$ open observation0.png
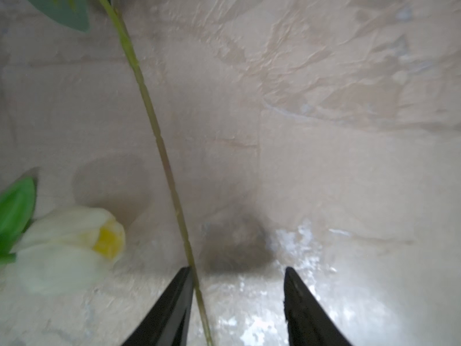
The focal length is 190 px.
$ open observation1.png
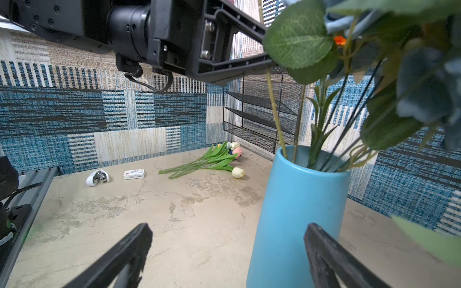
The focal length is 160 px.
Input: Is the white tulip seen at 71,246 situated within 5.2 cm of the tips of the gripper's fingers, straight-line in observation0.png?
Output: No
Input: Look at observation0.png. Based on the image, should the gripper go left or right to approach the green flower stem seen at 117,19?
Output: Left
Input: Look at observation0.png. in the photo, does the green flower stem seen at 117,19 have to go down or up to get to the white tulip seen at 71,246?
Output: Down
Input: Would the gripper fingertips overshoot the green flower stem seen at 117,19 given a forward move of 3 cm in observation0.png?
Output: No
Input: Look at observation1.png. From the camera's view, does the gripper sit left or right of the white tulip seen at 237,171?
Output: Left
